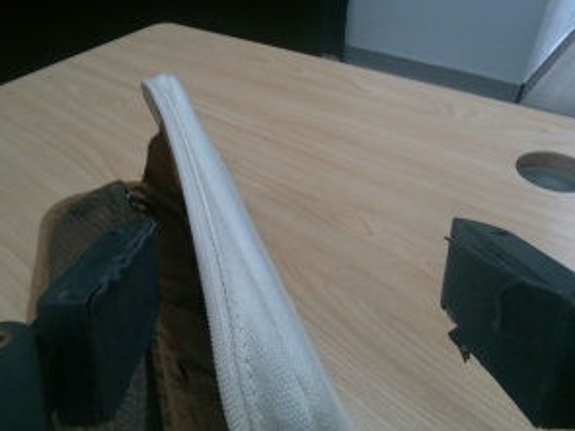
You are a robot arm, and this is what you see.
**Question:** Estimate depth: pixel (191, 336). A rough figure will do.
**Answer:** 19 cm.

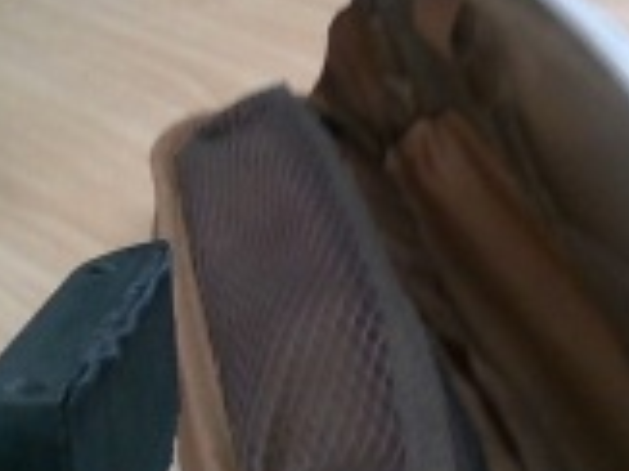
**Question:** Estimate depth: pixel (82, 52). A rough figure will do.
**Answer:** 47 cm.

